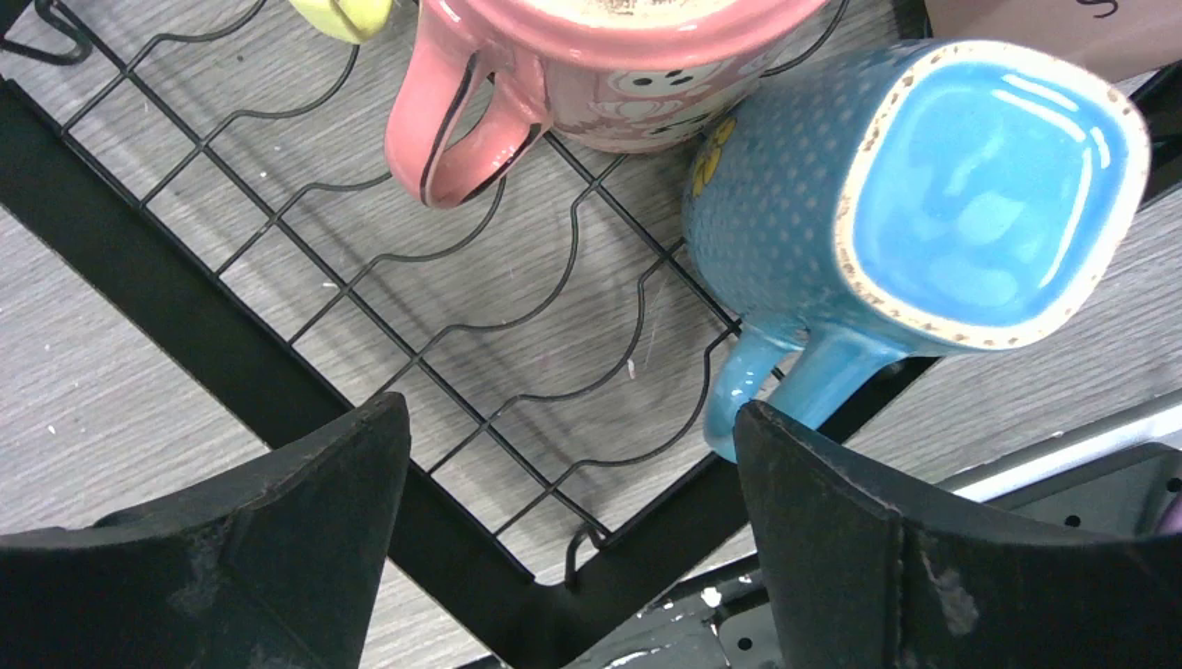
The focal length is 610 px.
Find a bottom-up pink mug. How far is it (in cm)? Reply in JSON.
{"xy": [622, 77], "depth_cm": 10.0}
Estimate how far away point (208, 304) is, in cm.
20.4
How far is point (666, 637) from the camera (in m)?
0.265
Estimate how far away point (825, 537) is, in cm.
9.7
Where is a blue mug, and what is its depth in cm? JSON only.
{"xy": [917, 184], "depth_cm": 10.3}
